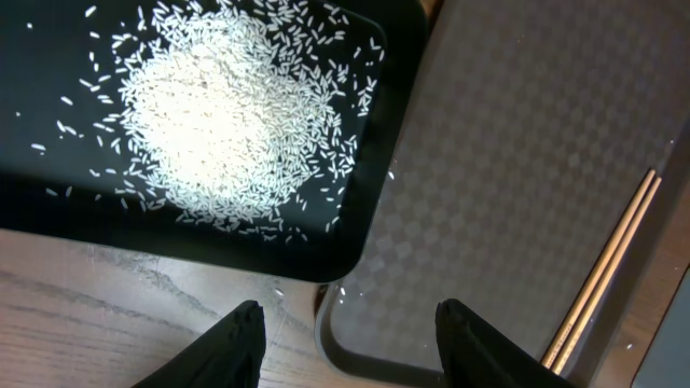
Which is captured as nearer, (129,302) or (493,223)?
(129,302)

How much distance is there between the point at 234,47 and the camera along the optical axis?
21.8 centimetres

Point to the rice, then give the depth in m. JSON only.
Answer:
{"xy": [225, 108], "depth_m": 0.223}

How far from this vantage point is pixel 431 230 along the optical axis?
28.2 cm

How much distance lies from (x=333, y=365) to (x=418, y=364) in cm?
8.1

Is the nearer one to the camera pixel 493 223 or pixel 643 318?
pixel 493 223

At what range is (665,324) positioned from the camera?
0.377 metres

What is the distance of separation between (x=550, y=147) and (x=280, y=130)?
22.9cm

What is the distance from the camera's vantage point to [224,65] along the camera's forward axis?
218 millimetres

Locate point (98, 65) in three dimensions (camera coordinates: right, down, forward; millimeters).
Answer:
(-144, -75, 200)

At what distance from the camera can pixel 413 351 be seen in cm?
29.8

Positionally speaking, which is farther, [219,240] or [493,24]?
[493,24]

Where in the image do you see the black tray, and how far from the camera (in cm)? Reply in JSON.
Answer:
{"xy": [65, 210], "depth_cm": 20.7}

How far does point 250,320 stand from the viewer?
8.4 cm

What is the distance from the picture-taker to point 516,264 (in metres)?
0.312

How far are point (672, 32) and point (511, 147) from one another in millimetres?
193

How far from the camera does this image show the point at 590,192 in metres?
0.321

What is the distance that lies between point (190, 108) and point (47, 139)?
8.0cm

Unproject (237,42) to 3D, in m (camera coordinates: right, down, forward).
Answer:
(-0.069, -0.095, 0.218)
